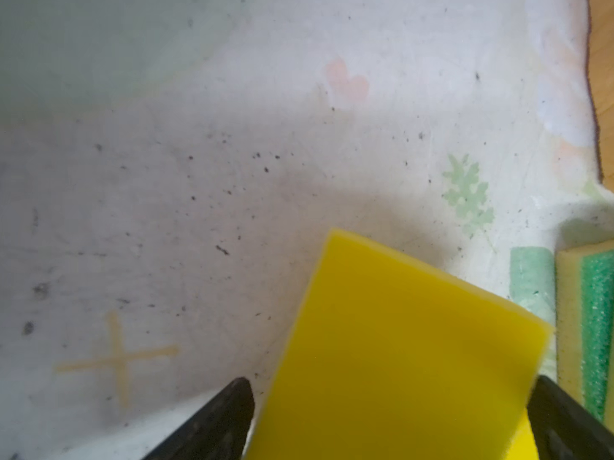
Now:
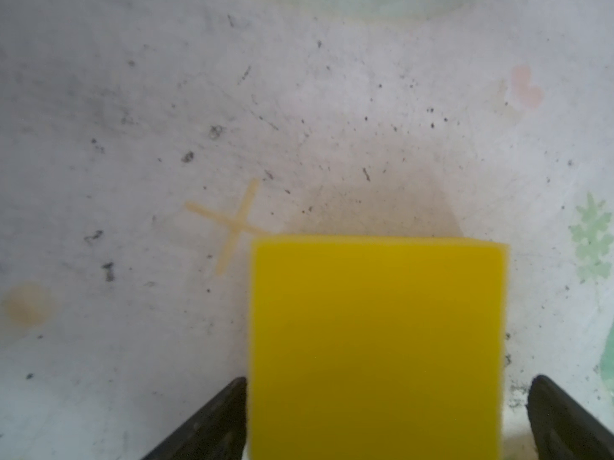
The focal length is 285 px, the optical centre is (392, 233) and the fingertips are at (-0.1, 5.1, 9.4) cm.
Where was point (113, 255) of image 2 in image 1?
[13, 446]
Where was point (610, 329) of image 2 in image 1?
[510, 261]
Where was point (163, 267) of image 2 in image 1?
[70, 429]
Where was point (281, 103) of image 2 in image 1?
[94, 228]
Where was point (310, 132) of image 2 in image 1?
[141, 240]
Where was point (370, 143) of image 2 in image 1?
[211, 218]
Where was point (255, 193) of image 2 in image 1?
[120, 323]
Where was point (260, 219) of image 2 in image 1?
[138, 342]
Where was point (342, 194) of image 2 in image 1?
[207, 279]
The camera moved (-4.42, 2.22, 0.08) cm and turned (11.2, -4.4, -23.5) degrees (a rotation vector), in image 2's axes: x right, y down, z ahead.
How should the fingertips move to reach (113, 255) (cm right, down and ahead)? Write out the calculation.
Same point in image 1: (13, 446)
Lens distortion: small
Corrected for the turn = (13, 446) rotated by (-11.2, 4.4, 23.5) degrees = (-31, 335)
Shift in x = -31 - 113 = -144 px
Pixels from centre = -31 - 392 = -423 px
Depth = (focal length * move right - pixels from centre * move ahead) / shift = (285 * (-4.42) - (-423) * 0.08) / (-144) = (-1259.7 - (-33.84)) / (-144) = -1225.86 / (-144) = 8.5 cm
Right of the camera = (x - centre x) * depth / focal length = (113 - 392) * 8.5 / 285 = -8.3 cm
Down from the camera = (y - centre y) * depth / focal length = (255 - 233) * 8.5 / 285 = 0.7 cm
Offset = (right, down, depth) - fingertips = (-8.3, 0.7, 8.5) - (-0.1, 5.1, 9.4) = (-8.2, -4.4, -0.9) cm
Would the fingertips close on that exact spot? no
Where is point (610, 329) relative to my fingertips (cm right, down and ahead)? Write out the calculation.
Same point in image 1: (510, 261)
Lens distortion: small
Corrected for the turn = (510, 261) rotated by (-11.2, 4.4, 23.5) degrees = (508, 374)
Shift in x = 508 - 610 = -102 px
Pixels from centre = 508 - 392 = 116 px
Depth = (focal length * move right - pixels from centre * move ahead) / shift = (285 * (-4.42) - 116 * 0.08) / (-102) = (-1259.7 - 9.28) / (-102) = -1268.98 / (-102) = 12.4 cm
Right of the camera ~ 9.5 cm
Down from the camera ~ 3.9 cm
Offset = (right, down, depth) - fingertips = (9.5, 3.9, 12.4) - (-0.1, 5.1, 9.4) = (9.6, -1.2, 3.0) cm
Would the fingertips close on that exact spot? no
